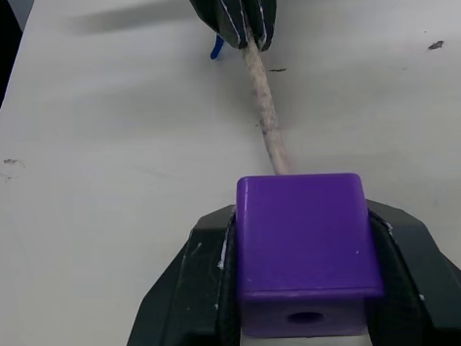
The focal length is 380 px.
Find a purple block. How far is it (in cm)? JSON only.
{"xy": [308, 249], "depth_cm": 7.5}
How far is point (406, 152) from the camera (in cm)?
11.7
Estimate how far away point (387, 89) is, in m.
0.13
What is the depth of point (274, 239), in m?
0.08
